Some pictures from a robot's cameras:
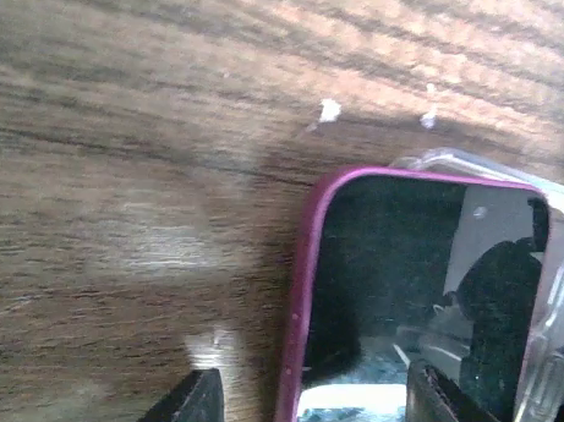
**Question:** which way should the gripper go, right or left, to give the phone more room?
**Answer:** Left.

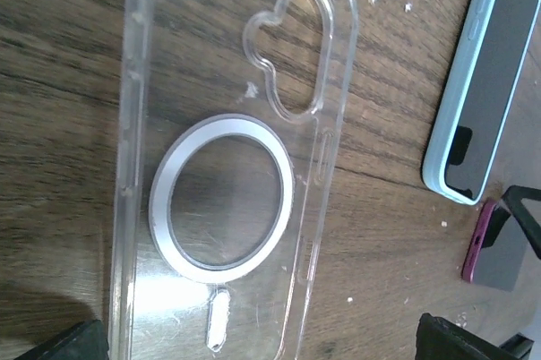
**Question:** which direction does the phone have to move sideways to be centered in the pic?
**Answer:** Left.

